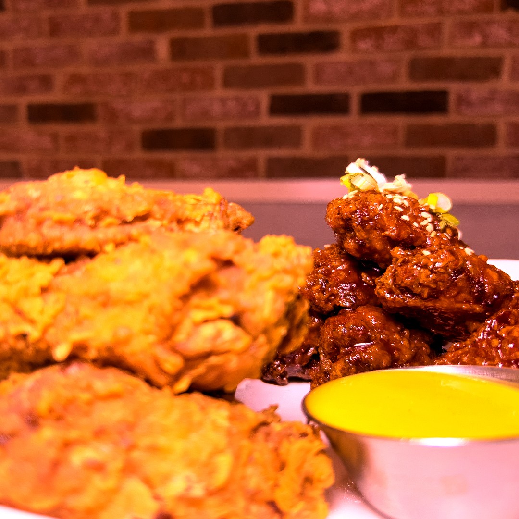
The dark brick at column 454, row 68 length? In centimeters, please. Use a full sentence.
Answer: Tip to tip, the dark brick at column 454, row 68 measures about 20 cm.
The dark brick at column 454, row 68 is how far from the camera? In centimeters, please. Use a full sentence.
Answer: The distance between the lens and the dark brick at column 454, row 68 is 179 cm.
